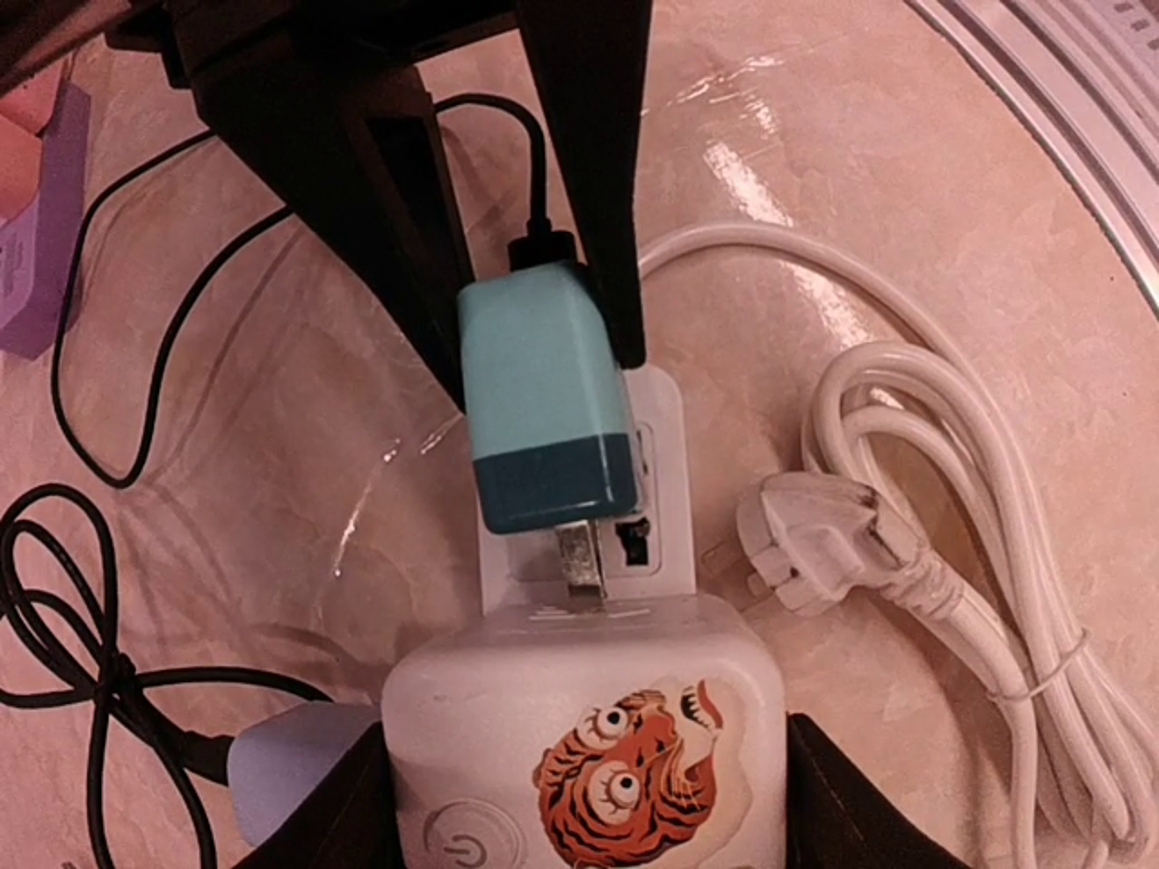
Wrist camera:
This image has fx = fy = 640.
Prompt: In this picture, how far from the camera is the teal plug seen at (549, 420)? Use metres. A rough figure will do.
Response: 0.10 m

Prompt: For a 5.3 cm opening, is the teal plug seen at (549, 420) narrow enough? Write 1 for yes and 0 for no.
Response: 1

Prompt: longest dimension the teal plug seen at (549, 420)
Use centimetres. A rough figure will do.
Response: 4 cm

